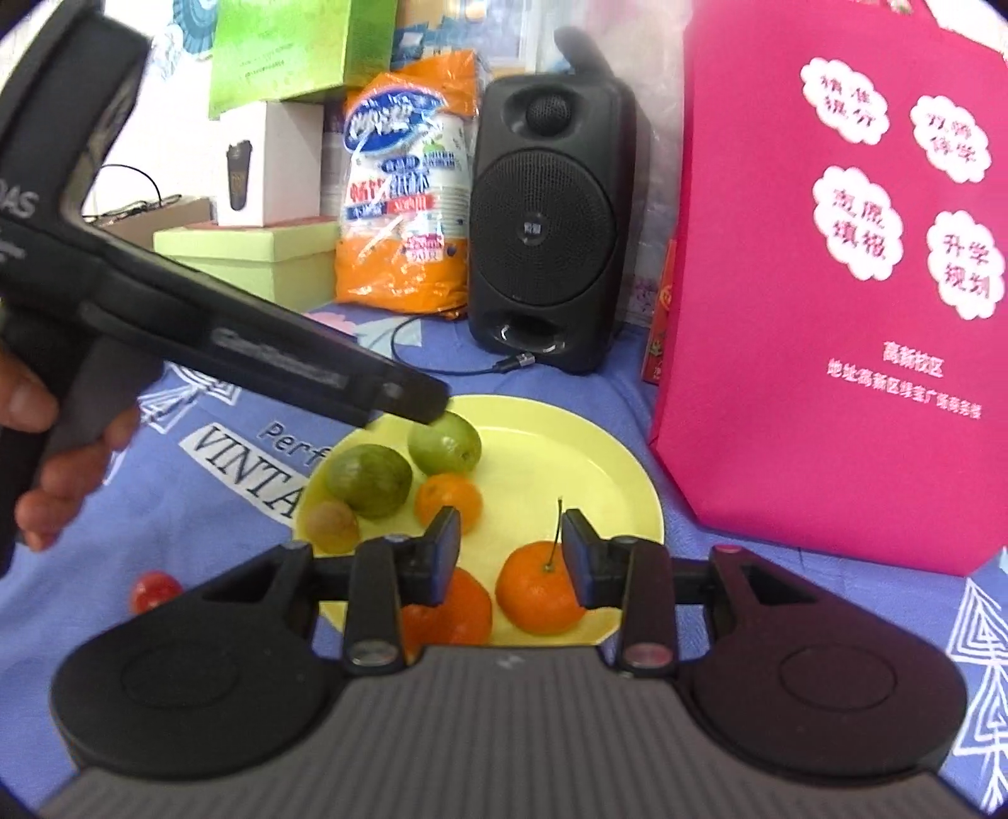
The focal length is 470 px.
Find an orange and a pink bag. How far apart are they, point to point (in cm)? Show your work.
Orange: at (442, 490), depth: about 22.0 cm
Pink bag: at (835, 394), depth: about 20.6 cm
Difference across the image: about 21.1 cm
Depth difference = 22.0 - 20.6 = 1.4 cm
Total distance = sqrt(difference across the image^2 + depth difference^2) = sqrt(21.1^2 + 1.4^2) = 21.1 cm
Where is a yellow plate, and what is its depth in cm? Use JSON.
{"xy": [544, 453], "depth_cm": 28.5}
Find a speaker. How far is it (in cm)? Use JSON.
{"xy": [554, 174], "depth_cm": 30.6}
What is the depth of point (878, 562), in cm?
20.3
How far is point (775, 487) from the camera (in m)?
0.212
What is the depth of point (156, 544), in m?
0.201
